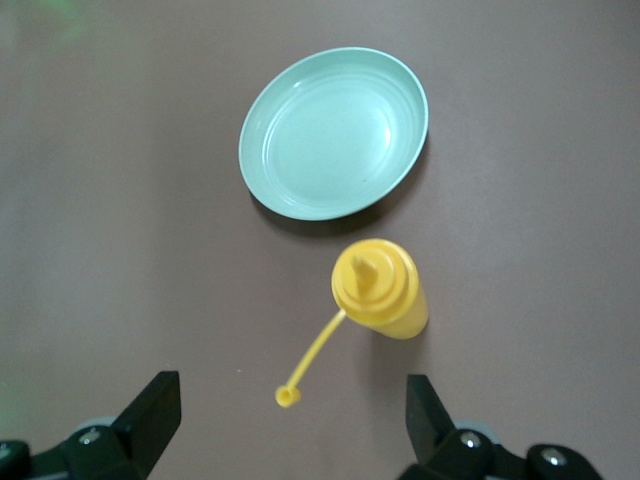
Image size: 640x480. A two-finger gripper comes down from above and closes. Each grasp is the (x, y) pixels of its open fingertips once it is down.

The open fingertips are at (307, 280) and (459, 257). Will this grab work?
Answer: Yes

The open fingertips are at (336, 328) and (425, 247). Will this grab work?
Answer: Yes

